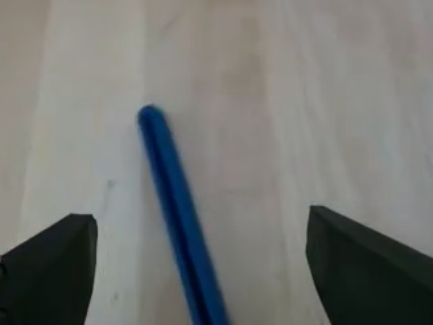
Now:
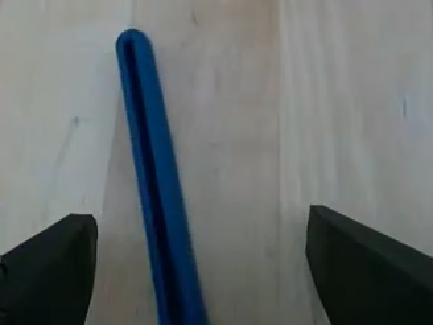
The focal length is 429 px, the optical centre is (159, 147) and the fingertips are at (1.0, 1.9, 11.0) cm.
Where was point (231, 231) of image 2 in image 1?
[247, 261]
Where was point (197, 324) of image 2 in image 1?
out of view
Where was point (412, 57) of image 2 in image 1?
[380, 104]
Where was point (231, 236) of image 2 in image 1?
[247, 264]
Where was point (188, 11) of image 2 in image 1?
[189, 83]
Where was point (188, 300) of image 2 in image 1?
[216, 317]
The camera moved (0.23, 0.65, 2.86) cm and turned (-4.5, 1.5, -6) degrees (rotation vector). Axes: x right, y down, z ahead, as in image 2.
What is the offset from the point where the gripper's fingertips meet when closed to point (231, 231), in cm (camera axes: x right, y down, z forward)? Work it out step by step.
In image 1: (247, 261)
Lens distortion: small
Without the rotation = (247, 261) rotated by (4.5, -1.5, 6) degrees = (224, 233)
Shift in x = 224 - 231 = -7 px, too small to triangulate
Estimated depth ~ 11.0 cm
Right of the camera = (x - centre x) * depth / focal length = (231 - 159) * 11.0 / 429 = 1.8 cm
Down from the camera = (y - centre y) * depth / focal length = (231 - 147) * 11.0 / 429 = 2.2 cm
From the fingertips = (right, down, depth) - fingertips = (1.8, 2.2, 11.0) - (1.0, 1.9, 11.0) = (0.8, 0.3, 0.0) cm
Would closing now pinch that exact spot? yes
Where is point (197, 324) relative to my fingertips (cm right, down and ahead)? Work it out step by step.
In image 1: out of view, so can't triangulate
Estimated depth ~ 10.1 cm
Right of the camera = (x - centre x) * depth / focal length = (197 - 159) * 10.1 / 429 = 0.9 cm
Down from the camera = (y - centre y) * depth / focal length = (324 - 147) * 10.1 / 429 = 4.2 cm
From the fingertips = (right, down, depth) - fingertips = (0.9, 4.2, 10.1) - (1.0, 1.9, 11.0) = (-0.1, 2.3, -0.9) cm
Would closing now pinch that exact spot? no
